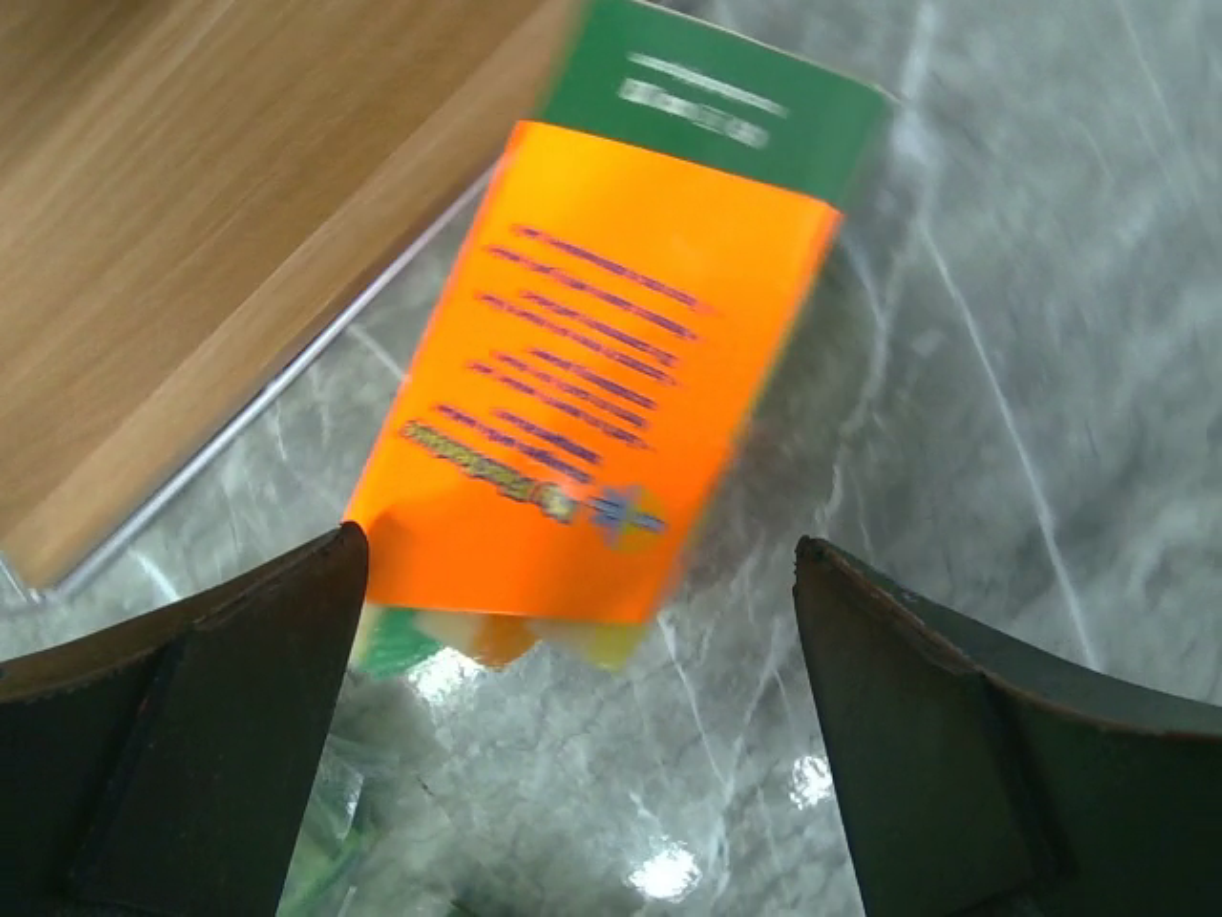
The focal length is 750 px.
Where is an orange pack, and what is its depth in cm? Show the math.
Pixel: (646, 243)
Opposite edges: (484, 613), (737, 37)
Size in the image = sqrt((737 - 484)**2 + (613 - 37)**2) = 629 px
Actual size ~ 12.3 cm
Distance from the camera = focal length * actual size / size in the image = 750 * 12.3 / 629 = 14.7 cm
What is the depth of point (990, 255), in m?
0.202
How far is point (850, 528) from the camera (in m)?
0.207
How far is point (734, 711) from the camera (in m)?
0.212
